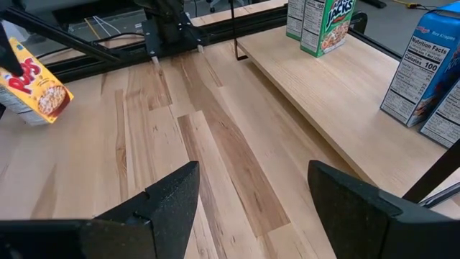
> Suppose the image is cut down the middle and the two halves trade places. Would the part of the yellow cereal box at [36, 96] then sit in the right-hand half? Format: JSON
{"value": "yes"}
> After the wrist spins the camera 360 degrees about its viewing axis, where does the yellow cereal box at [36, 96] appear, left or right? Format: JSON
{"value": "left"}
